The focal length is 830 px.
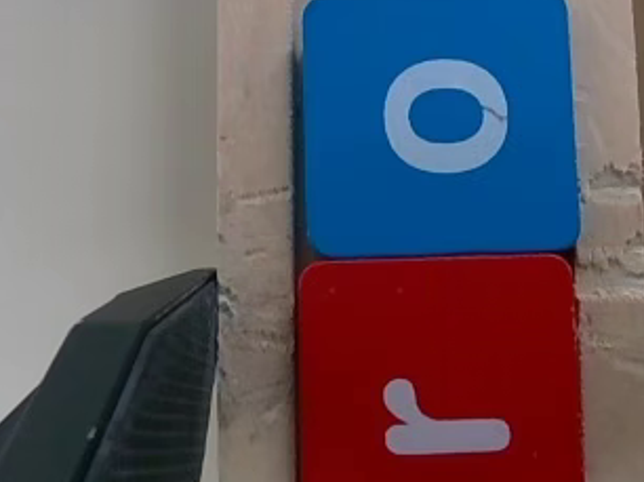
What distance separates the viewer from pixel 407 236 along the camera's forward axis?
0.308 ft

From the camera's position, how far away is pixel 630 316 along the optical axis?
0.308 ft

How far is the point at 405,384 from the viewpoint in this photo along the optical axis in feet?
0.300

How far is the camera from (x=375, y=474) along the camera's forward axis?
9.0cm

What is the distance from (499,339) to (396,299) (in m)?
0.012

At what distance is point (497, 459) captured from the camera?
89mm

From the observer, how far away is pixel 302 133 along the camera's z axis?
0.102 m

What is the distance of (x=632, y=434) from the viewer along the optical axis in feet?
0.304

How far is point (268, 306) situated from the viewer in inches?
3.86

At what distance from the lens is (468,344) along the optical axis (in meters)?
0.091

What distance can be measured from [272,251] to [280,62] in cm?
2.4

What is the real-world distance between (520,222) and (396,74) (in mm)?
23

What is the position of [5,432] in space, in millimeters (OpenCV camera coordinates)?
(-25, 15, 69)

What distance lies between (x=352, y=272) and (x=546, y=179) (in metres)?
0.025

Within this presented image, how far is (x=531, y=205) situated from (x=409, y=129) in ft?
0.055

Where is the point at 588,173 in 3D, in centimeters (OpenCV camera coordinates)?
(3.2, -0.8, 9.7)

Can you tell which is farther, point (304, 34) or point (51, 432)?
point (304, 34)

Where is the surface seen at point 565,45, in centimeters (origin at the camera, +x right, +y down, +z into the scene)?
(2.9, -2.3, 9.6)

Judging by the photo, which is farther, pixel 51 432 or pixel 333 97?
pixel 333 97

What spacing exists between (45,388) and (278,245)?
0.112 ft

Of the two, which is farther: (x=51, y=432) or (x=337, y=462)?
(x=337, y=462)
